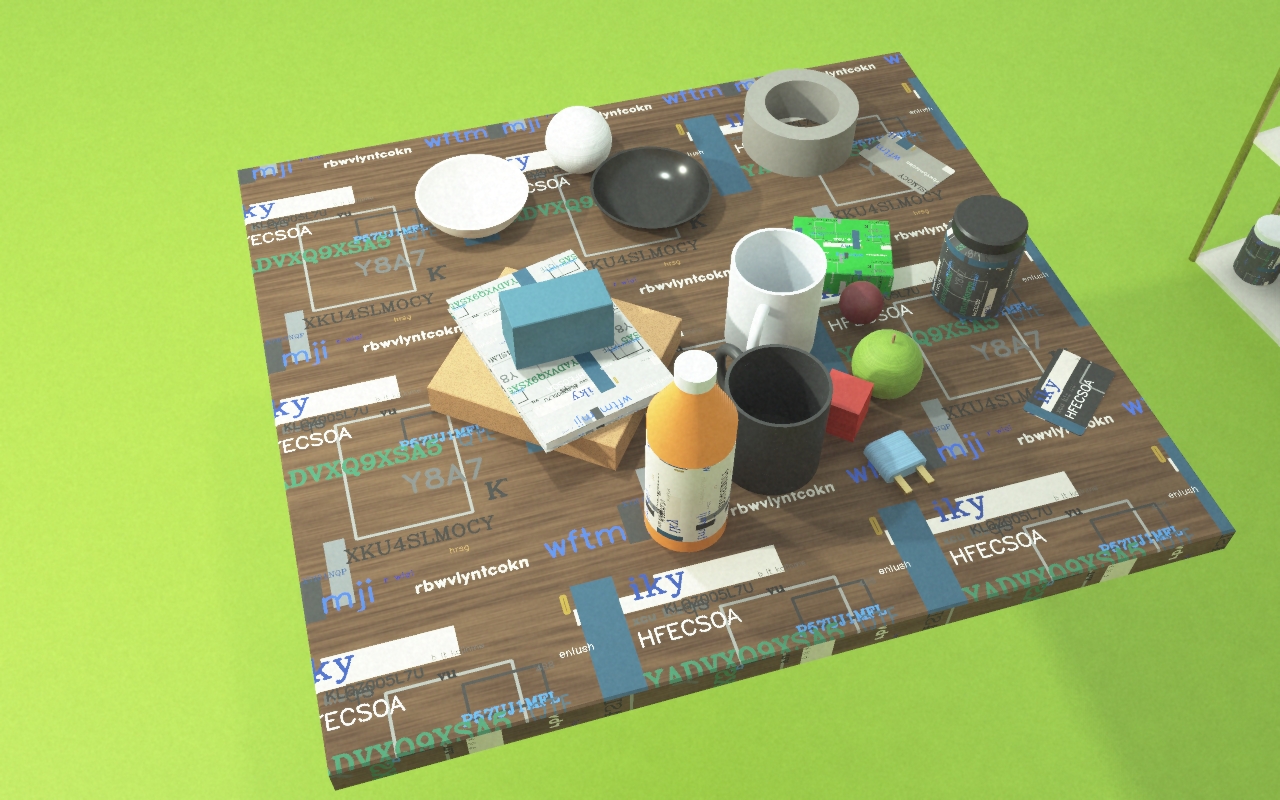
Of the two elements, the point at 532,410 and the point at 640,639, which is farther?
the point at 532,410

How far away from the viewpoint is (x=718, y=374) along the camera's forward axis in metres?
1.086

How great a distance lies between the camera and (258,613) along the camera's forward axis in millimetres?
1765

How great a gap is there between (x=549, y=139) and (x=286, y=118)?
134.0cm

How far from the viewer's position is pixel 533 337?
105.2 cm

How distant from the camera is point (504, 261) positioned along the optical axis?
1222 mm

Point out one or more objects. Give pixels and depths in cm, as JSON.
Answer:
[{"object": "ball", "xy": [578, 139], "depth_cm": 125.1}]

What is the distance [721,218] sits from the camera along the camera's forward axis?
1263 millimetres

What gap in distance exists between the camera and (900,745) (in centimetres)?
165.2

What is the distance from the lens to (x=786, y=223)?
1259 mm

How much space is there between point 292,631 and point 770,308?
97.2 centimetres

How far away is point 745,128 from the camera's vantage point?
1.312 meters

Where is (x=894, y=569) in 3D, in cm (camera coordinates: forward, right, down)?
(101.0, 20.1, 13.4)

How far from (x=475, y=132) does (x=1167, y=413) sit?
1.237m

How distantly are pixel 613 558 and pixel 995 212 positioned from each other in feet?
1.499

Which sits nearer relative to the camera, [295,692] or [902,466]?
[902,466]

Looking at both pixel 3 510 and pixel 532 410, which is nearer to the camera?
pixel 532 410

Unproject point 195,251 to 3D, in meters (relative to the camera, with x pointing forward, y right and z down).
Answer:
(2.210, -0.768, -0.257)
